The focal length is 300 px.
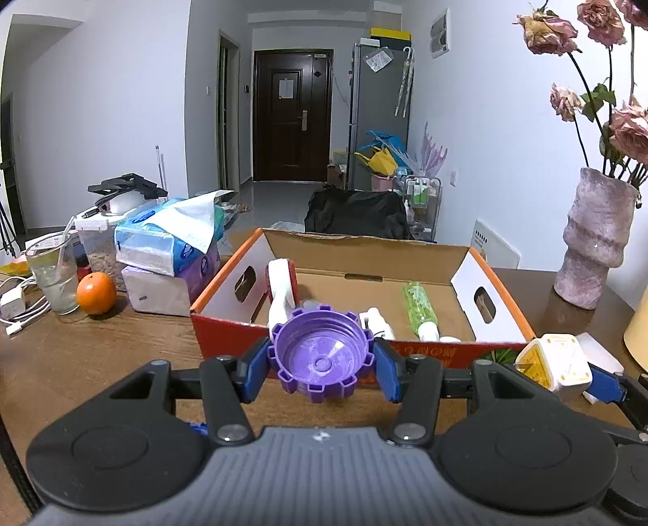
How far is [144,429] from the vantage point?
53 millimetres

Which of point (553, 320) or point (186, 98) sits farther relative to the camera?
point (186, 98)

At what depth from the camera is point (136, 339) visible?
1.042 ft

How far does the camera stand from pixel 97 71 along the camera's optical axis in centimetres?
180.2

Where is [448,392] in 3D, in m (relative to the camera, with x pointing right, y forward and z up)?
(0.045, 0.095, -0.044)

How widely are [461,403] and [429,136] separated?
2.233 m

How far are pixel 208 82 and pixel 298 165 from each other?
2.140 metres

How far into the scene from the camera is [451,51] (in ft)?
4.754

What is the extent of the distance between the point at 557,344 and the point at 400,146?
2.463 meters

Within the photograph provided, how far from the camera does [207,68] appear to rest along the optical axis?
94.33 inches

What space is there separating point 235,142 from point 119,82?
1826mm

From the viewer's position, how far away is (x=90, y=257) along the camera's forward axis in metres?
0.381

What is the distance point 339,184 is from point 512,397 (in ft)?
12.743

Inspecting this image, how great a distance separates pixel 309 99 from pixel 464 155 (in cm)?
329.9

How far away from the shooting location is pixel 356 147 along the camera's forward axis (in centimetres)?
271.6

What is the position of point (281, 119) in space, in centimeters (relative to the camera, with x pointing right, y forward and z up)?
(-61.8, 415.0, 226.1)

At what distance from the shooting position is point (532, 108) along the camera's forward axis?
32.23 inches

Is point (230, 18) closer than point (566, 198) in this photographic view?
No

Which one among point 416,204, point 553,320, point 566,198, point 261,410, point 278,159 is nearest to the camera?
point 261,410

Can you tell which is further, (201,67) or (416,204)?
(201,67)

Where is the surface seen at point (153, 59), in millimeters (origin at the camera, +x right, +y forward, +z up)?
(-1476, 1855, 1841)

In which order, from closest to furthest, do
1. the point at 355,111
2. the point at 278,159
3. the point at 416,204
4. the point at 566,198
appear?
the point at 566,198, the point at 416,204, the point at 355,111, the point at 278,159

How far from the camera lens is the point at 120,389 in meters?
0.071
